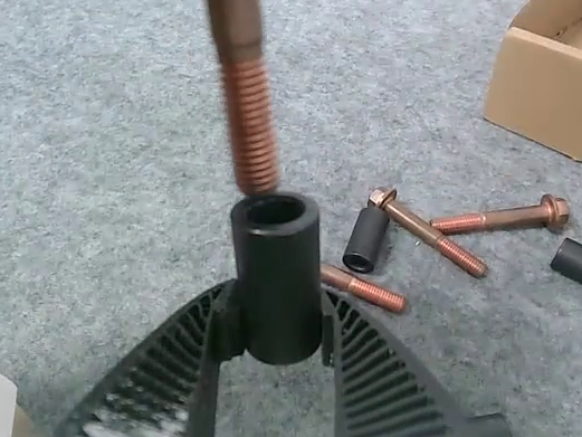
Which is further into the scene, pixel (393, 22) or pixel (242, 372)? Pixel (393, 22)
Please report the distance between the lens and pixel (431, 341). 9.8 inches
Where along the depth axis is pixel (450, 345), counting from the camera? 9.7 inches
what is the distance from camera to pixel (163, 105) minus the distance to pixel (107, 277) 3.6 inches
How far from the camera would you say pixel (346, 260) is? 10.7 inches
